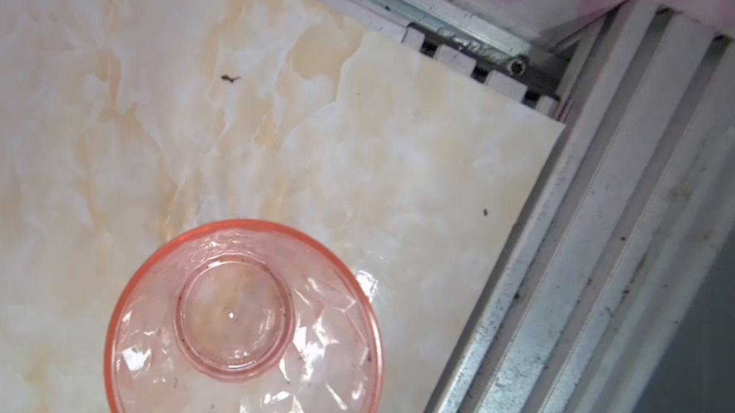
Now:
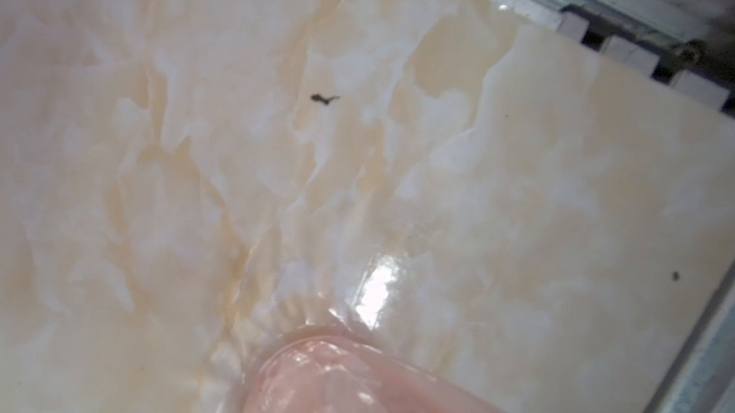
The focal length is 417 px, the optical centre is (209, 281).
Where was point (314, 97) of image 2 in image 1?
[223, 77]
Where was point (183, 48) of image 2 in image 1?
[133, 40]
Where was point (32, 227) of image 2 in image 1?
[21, 164]
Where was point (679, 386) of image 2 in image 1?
[495, 296]
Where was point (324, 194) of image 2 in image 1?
[231, 146]
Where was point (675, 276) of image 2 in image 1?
[484, 212]
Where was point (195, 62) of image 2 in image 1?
[141, 51]
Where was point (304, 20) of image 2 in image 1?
[216, 24]
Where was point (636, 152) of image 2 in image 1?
[450, 122]
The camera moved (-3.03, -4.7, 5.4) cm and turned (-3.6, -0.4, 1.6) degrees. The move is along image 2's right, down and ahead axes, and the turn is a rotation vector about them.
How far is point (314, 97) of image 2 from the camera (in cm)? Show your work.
Same point in image 1: (223, 77)
Lens distortion: small, but non-square pixels can throw off triangulation
Estimated depth ≈ 14.3 cm
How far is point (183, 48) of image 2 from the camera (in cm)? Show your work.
Same point in image 1: (133, 40)
Lens distortion: small, but non-square pixels can throw off triangulation
Estimated depth ≈ 14.2 cm
